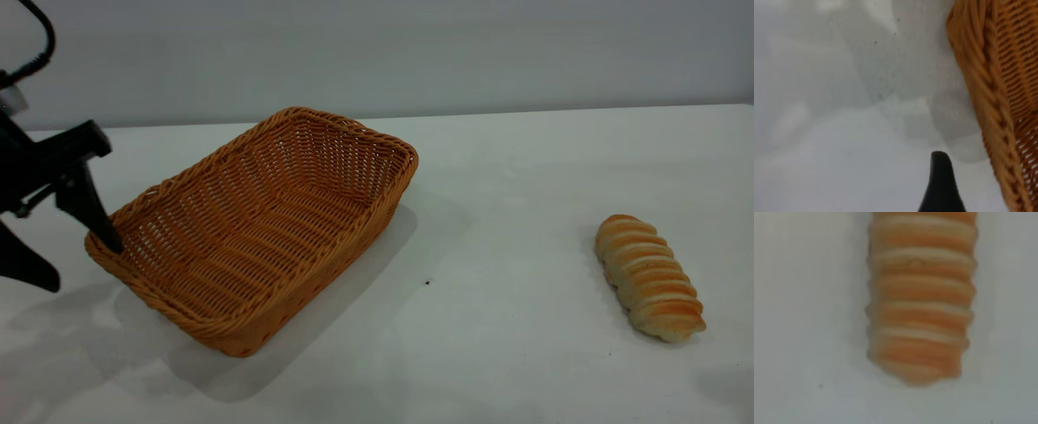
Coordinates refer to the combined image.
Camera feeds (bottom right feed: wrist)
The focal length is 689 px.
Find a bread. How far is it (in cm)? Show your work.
Pixel: (921, 286)
Endpoints: (868, 256), (975, 260)
Size in the image = sqrt((975 - 868)^2 + (260 - 256)^2) = 107 px
Real size: about 6.2 cm
Depth = focal length * real size / size in the image = 689 * 6.2 / 107 = 39.9 cm
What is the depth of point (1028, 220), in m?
0.433
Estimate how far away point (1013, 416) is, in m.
0.421
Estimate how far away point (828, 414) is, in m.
0.414
